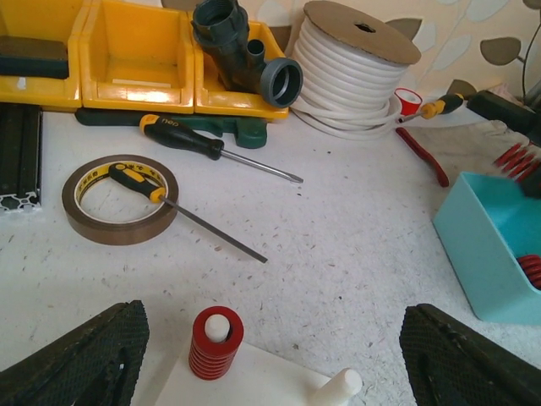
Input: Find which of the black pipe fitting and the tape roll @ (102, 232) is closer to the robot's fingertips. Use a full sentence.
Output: Of the black pipe fitting and the tape roll @ (102, 232), the one the claw is nearest to is the tape roll.
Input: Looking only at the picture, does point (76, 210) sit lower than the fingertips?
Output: No.
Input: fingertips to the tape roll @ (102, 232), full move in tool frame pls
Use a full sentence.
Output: The fingertips will meet the tape roll @ (102, 232) after a gripper-frame move of 14.6 cm left, 6.4 cm down and 16.3 cm forward.
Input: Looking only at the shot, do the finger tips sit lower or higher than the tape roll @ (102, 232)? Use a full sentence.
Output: In the shot, the finger tips appear lower than the tape roll @ (102, 232).
